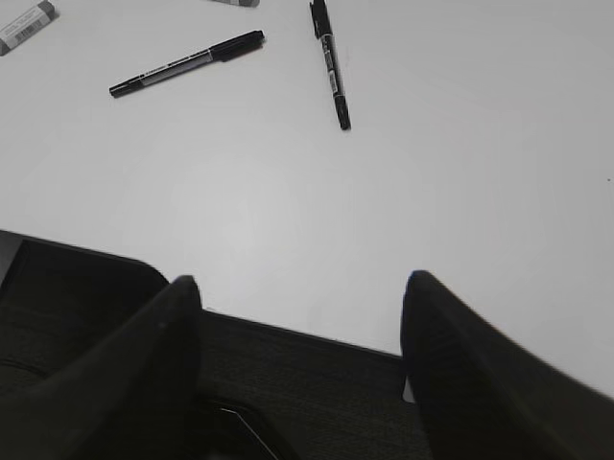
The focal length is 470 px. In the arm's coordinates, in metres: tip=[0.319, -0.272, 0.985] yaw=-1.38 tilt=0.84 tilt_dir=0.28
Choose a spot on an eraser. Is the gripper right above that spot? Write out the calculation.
Eraser: pixel (27, 27)
Where the gripper would land: (338, 401)
Error right in the picture ≈ -0.259 m
Error up in the picture ≈ 0.298 m
Picture right, in the arm's axes = (cos(yaw), sin(yaw)) = (cos(-1.38), sin(-1.38)) = (0.190, -0.982)
Picture up, in the arm's axes = (-sin(yaw), cos(yaw)) = (0.982, 0.190)
Move = error right × picture right + error up × picture up = -0.259 × (0.190, -0.982) + 0.298 × (0.982, 0.190) = (0.243, 0.311) m
New position = tip + move = (0.319, -0.272) + (0.243, 0.311) = (0.562, 0.039) m
Distance to move = √(0.243² + 0.311²) = 0.395 m
Lined up (within 0.02 m)? 0.395 ≥ 0.02, so no
